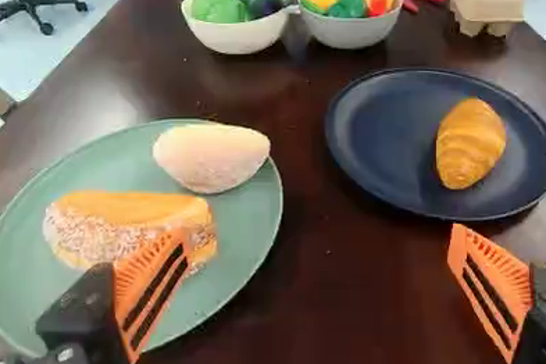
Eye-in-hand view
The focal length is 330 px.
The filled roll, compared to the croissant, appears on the left side in the image.
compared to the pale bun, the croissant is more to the right in this shot.
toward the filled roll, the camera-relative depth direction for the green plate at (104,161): closer
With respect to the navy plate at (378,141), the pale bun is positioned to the left in the frame.
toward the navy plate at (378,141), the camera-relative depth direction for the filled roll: farther
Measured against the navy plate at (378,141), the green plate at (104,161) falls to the left in the image.
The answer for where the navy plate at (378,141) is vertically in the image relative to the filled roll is up.
